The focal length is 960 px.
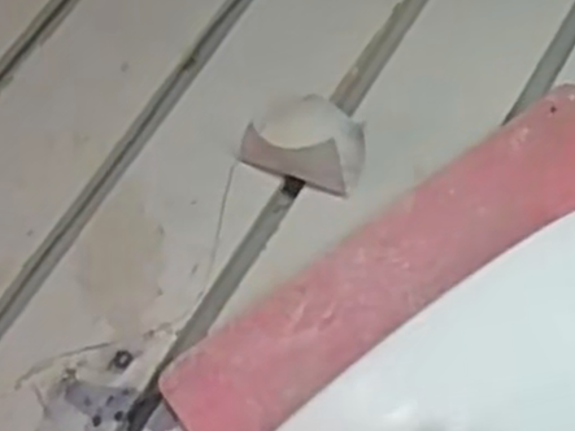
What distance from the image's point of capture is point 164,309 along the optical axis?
57.4 cm

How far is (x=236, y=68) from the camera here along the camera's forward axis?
2.091ft

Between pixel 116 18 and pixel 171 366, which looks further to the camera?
pixel 116 18

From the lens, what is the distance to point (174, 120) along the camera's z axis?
24.31 inches

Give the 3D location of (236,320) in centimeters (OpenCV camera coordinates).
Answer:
(-2.9, 6.1, 56.1)

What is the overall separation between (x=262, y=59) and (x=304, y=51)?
0.03 metres

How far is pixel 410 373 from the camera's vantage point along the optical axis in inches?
19.76

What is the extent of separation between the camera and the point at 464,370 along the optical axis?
1.637 feet

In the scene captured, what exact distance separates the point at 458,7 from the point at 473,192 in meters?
0.15

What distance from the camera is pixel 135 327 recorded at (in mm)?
572

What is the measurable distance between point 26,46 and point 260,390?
0.28 meters

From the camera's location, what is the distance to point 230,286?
0.58 meters

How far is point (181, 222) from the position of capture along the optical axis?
59.3cm

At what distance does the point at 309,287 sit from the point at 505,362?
128 mm

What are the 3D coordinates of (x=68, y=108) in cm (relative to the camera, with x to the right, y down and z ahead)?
(-14.2, -6.9, 62.6)

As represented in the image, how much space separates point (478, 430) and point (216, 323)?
167 mm

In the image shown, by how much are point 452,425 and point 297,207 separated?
6.96 inches

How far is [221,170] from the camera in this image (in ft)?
2.00

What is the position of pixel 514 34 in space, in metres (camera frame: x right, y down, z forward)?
(0.158, -0.125, 0.660)

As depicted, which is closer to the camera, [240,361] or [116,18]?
[240,361]
